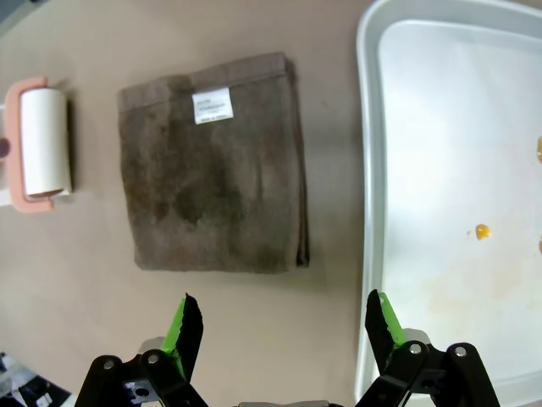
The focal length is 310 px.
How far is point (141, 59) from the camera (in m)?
0.247
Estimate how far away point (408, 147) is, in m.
0.206
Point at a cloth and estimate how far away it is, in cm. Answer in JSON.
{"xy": [217, 165], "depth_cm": 23.5}
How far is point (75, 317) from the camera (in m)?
0.326
